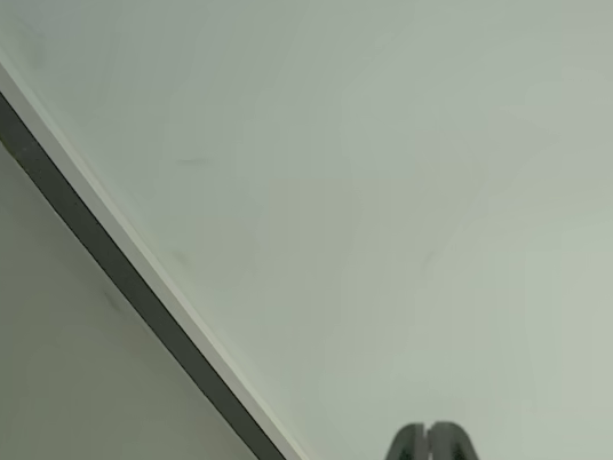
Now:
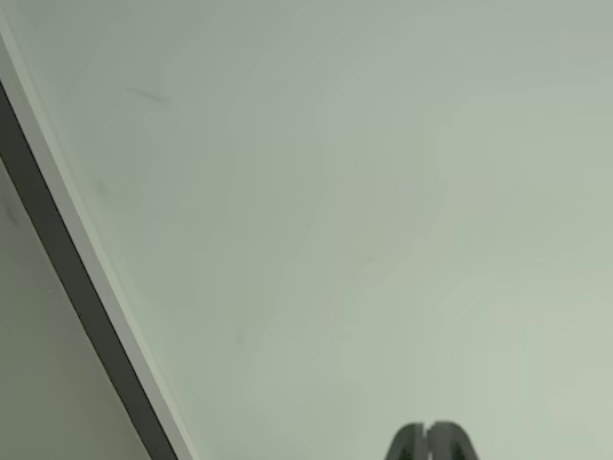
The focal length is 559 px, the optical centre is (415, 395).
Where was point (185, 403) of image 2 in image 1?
[302, 432]
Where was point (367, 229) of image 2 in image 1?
[426, 220]
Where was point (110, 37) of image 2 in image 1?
[150, 116]
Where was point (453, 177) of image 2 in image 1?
[497, 142]
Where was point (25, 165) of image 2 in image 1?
[112, 255]
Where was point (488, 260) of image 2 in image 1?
[555, 214]
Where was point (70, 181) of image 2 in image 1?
[152, 258]
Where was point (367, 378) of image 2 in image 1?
[464, 366]
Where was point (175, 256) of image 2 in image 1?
[258, 299]
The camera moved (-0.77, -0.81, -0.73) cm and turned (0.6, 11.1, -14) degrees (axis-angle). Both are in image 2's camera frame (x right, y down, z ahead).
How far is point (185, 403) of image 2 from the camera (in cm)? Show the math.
Match in image 1: (302, 432)
Lens distortion: small
Corrected for the turn = (302, 432) rotated by (-0.6, -11.1, 14) degrees = (177, 396)
Shift in x = 177 - 185 = -8 px, too small to triangulate
Depth ≈ 75.5 cm
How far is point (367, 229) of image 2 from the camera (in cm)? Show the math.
Match in image 1: (426, 220)
Lens distortion: small
Corrected for the turn = (426, 220) rotated by (-0.6, -11.1, 14) degrees = (360, 220)
Shift in y = 220 - 229 = -9 px, too small to triangulate
Depth ≈ 61.4 cm
